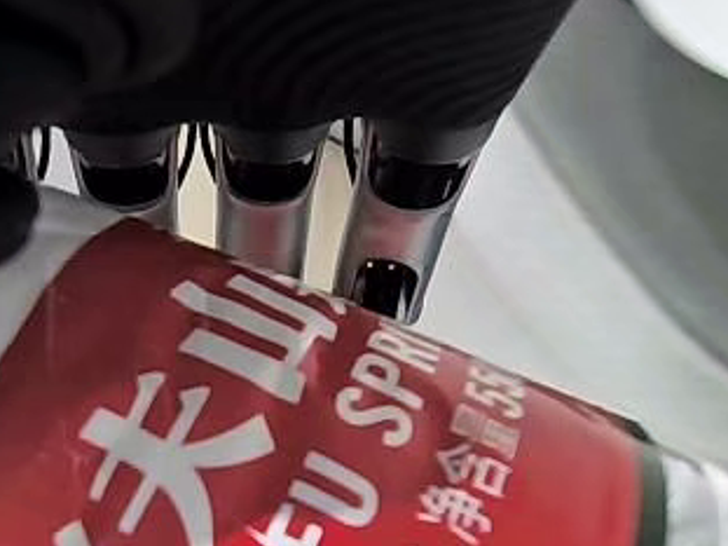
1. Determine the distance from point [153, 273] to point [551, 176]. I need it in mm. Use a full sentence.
From point [153, 273] to point [551, 176] it is 322 millimeters.
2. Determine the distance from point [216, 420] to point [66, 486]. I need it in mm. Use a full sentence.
From point [216, 420] to point [66, 486] it is 19 millimeters.
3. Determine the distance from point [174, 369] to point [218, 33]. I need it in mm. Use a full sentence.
From point [174, 369] to point [218, 33] it is 38 millimeters.
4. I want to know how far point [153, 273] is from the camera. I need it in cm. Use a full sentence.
Seen from the camera, point [153, 273] lies at a depth of 9.0 centimeters.
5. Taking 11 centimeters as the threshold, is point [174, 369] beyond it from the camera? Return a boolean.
false
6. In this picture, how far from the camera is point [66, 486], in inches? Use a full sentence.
The distance between the lens and point [66, 486] is 2.9 inches.
